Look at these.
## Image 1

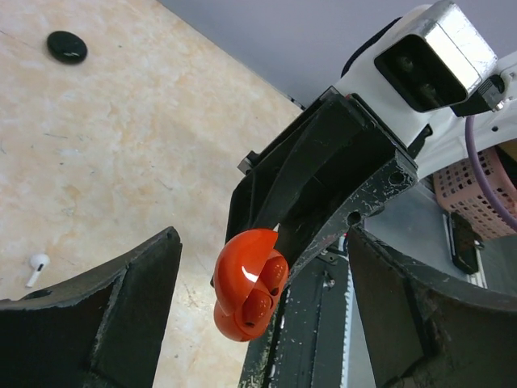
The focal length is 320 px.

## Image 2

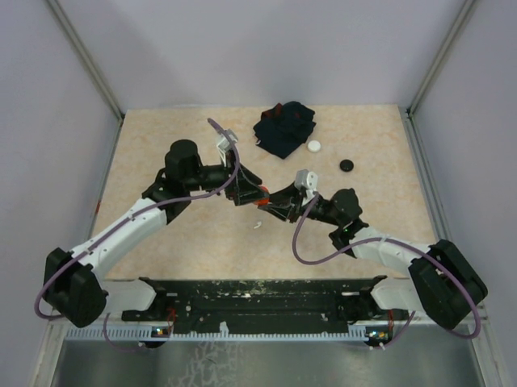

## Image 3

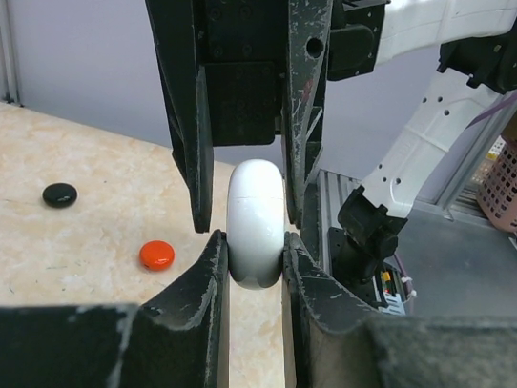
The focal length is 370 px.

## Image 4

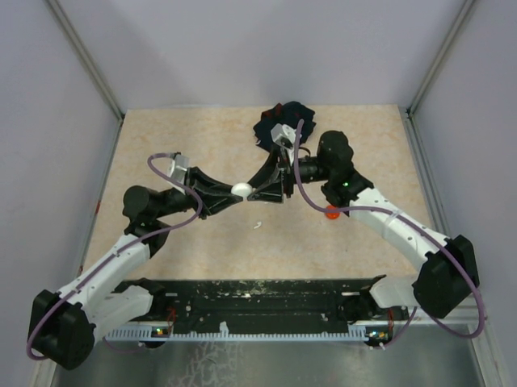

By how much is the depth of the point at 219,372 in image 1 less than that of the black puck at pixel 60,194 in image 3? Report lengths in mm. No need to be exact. 209 mm.
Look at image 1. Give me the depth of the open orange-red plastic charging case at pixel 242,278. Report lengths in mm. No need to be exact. 131 mm.
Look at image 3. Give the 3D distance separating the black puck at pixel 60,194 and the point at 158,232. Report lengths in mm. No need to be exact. 165 mm.
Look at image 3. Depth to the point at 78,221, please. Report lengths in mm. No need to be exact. 563 mm.
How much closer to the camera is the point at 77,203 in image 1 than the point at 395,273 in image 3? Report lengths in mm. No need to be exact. 266 mm.
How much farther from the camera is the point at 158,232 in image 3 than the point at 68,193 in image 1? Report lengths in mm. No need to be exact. 222 mm.
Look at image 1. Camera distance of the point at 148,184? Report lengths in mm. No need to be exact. 425 mm.
